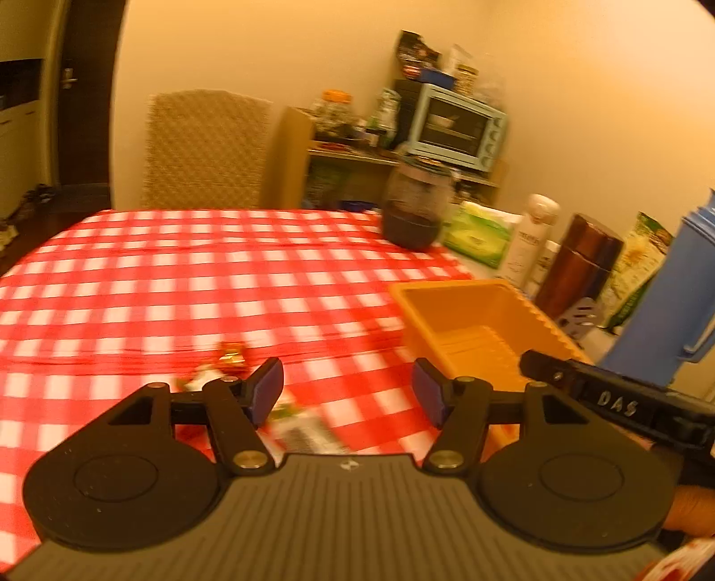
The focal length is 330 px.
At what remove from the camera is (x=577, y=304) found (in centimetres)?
43.2

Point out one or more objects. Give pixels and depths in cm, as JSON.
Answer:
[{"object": "pale packet", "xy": [304, 428], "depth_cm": 24.8}, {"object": "red-checked tablecloth", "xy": [178, 276], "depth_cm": 40.0}, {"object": "padded chair", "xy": [205, 147], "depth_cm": 99.4}]

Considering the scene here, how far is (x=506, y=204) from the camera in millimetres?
1328

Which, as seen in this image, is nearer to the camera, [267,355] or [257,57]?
[267,355]

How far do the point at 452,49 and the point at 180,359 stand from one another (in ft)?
5.191

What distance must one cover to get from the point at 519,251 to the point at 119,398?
2.048ft

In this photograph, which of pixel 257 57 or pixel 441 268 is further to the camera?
pixel 257 57

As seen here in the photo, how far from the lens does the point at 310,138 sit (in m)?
0.954

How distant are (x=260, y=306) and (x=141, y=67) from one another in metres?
1.205

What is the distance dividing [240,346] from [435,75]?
1.196 meters

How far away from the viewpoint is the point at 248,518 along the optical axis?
0.043m

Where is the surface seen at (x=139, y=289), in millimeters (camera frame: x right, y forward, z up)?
(-259, 358, -9)

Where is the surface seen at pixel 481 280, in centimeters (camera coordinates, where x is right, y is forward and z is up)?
(18.4, 43.3, 0.2)

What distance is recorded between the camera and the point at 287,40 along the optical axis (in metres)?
1.055

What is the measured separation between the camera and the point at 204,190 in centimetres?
106.0

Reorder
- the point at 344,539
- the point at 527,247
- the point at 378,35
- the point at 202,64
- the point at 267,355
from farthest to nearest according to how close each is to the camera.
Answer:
the point at 378,35 → the point at 202,64 → the point at 527,247 → the point at 267,355 → the point at 344,539

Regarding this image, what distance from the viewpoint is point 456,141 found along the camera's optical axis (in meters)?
1.253

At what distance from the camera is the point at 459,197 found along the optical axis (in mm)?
1335
